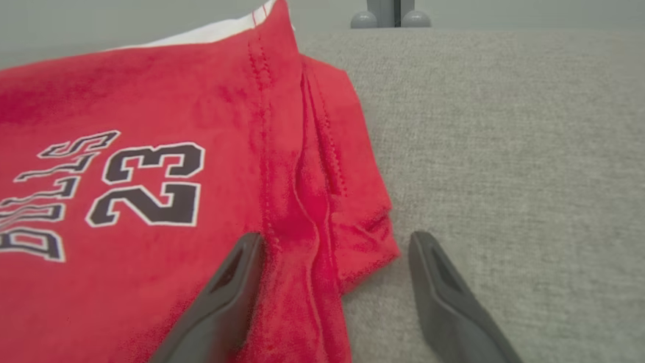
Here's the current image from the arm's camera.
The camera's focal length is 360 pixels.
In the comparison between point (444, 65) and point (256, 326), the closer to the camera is point (256, 326).
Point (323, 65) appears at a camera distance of 0.14 meters.
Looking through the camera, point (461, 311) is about 0.07 meters away.
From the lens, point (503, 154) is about 0.12 meters away.
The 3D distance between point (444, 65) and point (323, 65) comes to 0.06 meters.
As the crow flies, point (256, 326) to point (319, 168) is 0.05 meters.
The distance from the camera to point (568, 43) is 0.17 meters.
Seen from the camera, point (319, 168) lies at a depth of 0.11 meters.
